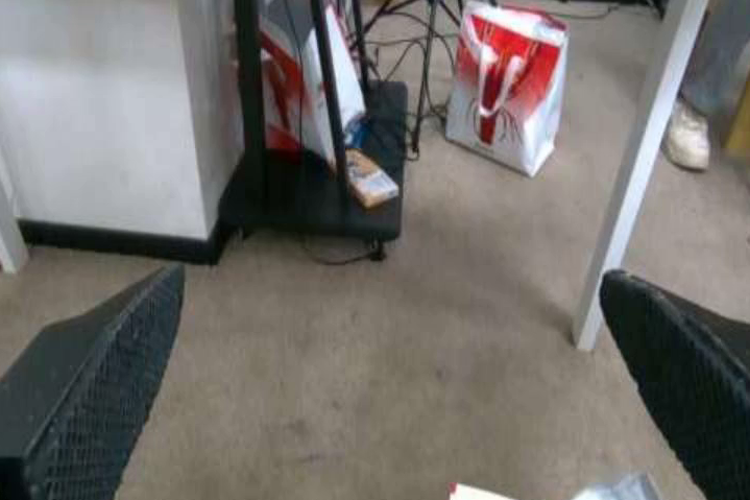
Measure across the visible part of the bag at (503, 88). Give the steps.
True size ≈ 31.0 cm
Edges: (453, 81), (563, 98)
Size in pixels = sqrt((563 - 453)^2 + (98 - 81)^2) = 111 px
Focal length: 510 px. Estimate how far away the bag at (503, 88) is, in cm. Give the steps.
Distance from the camera = focal length * true size / size in pixels = 510 * 31.0 / 111 = 142.4 cm
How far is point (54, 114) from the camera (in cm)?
102.3
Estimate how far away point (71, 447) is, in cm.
7.3
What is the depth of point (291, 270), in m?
1.136
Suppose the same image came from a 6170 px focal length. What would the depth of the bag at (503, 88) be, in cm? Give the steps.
Distance from the camera = focal length * true size / size in pixels = 6170 * 31.0 / 111 = 1723.2 cm
